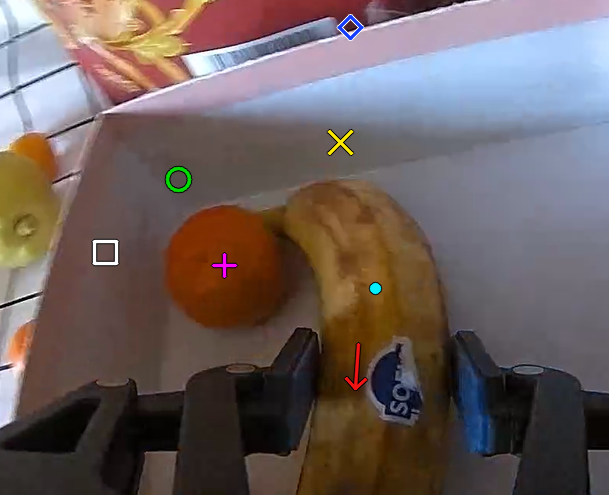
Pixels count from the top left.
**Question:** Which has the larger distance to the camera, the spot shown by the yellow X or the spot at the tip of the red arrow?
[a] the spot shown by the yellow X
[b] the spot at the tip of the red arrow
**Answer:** a

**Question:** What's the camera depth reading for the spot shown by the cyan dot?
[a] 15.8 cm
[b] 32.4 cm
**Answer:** a

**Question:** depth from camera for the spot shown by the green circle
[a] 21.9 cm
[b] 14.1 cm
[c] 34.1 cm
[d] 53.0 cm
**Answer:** a

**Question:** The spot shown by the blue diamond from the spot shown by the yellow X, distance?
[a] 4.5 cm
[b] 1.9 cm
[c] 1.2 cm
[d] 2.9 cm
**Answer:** a

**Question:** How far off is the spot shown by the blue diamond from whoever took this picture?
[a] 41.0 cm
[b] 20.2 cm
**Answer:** b

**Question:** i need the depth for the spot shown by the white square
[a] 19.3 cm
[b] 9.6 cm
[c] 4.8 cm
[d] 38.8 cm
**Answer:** a

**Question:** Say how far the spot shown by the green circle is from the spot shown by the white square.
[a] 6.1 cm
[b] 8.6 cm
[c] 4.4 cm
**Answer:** c

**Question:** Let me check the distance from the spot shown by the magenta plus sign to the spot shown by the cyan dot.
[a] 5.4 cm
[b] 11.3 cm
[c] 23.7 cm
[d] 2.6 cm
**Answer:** a

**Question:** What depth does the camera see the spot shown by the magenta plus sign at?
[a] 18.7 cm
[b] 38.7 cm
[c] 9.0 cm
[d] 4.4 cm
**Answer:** a

